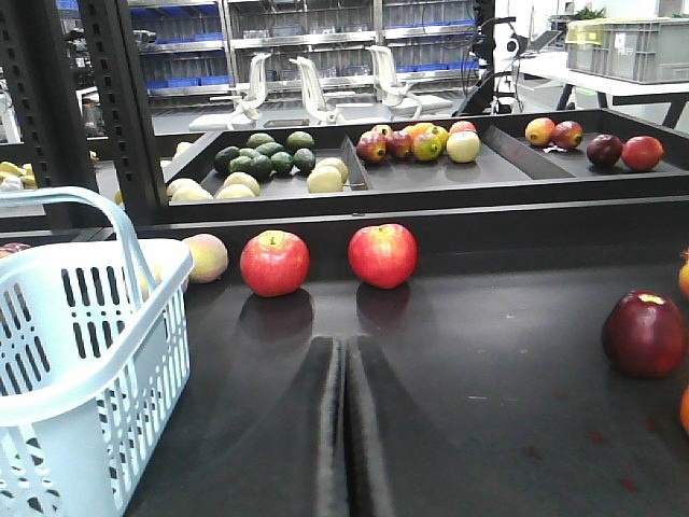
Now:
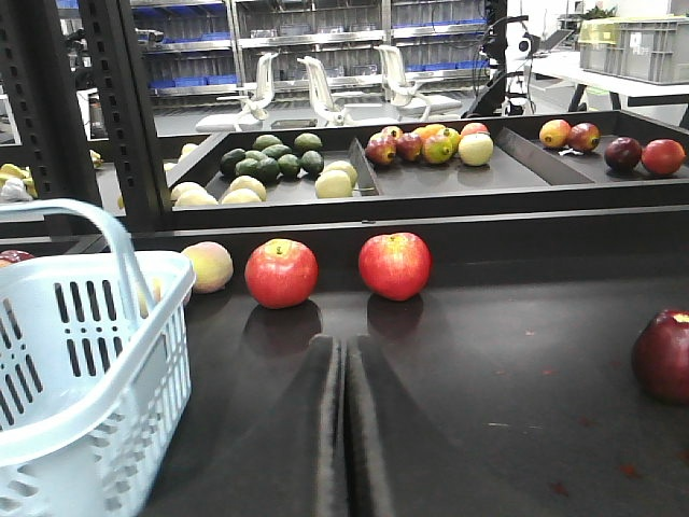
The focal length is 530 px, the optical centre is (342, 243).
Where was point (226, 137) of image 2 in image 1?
[220, 135]
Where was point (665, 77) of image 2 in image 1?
[649, 76]
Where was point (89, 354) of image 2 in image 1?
[94, 337]
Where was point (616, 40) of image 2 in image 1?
[601, 40]
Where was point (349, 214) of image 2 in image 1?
[339, 208]
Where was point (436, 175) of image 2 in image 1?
[425, 171]
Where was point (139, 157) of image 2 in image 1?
[137, 153]
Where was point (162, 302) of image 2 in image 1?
[162, 284]
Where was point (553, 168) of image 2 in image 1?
[537, 164]
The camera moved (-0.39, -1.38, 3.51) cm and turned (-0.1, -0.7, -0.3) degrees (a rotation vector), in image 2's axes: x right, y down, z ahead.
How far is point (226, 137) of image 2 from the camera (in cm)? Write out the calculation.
In image 1: (220, 135)
Lens distortion: small
With the camera's turn undone = (220, 135) rotated by (0.1, 0.7, 0.3) degrees = (227, 134)
Shift in y = 134 - 137 = -3 px, too small to triangulate
Depth by eye ≈ 151.2 cm
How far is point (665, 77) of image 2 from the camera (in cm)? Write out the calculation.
In image 1: (649, 76)
Lens distortion: small
With the camera's turn undone = (649, 76) rotated by (0.1, 0.7, 0.3) degrees = (659, 75)
Shift in x = 659 - 665 = -6 px, too small to triangulate
Depth by eye ≈ 187.7 cm
